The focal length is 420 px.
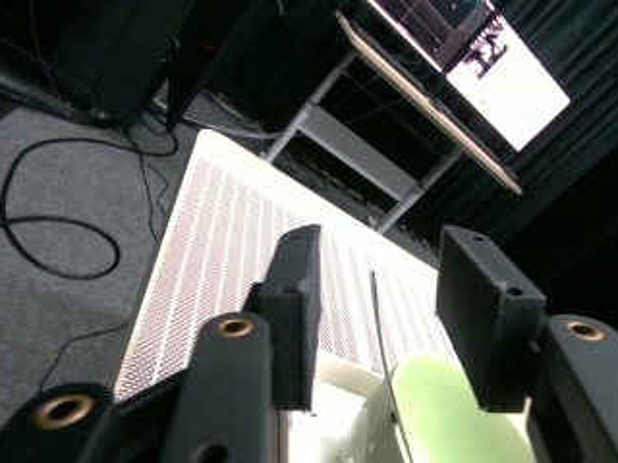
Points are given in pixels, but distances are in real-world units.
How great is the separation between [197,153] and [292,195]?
103mm

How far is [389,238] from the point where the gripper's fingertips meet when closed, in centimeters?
239.7

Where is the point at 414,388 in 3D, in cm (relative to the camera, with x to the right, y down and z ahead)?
(5.8, 8.7, 22.7)

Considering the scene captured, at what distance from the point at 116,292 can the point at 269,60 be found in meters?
1.467

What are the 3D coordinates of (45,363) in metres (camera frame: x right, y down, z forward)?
(-0.511, 0.258, 0.851)

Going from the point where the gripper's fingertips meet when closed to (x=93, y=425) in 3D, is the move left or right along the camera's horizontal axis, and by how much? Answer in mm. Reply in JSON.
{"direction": "left", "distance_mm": 44}

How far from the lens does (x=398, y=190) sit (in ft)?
7.184

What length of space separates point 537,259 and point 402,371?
66.53 inches

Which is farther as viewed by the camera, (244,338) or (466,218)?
(466,218)

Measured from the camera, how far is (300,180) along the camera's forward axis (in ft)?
7.350

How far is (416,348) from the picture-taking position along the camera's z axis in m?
0.367

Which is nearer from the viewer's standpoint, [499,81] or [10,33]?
[10,33]

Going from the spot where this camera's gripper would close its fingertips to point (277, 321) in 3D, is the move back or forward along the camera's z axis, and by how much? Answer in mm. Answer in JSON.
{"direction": "back", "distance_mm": 39}

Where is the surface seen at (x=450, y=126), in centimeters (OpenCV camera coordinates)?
(56.5, -41.9, 162.0)

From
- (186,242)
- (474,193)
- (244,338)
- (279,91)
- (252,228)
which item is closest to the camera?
(244,338)

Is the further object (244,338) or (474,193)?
(474,193)

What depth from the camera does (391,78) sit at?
1.465m

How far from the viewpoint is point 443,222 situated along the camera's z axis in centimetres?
267.3

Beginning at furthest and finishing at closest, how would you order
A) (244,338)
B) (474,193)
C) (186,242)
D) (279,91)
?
(474,193)
(279,91)
(186,242)
(244,338)

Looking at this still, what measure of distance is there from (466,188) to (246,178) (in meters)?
2.377

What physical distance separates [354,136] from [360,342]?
180.8cm

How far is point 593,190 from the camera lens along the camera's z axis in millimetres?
1477

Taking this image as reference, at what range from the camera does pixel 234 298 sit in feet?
0.876

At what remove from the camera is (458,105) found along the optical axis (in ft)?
6.687

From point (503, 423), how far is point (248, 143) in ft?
6.517

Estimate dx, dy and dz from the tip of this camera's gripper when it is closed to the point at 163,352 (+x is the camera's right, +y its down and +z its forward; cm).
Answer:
(-9.0, 5.2, 9.8)

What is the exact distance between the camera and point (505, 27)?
1735mm
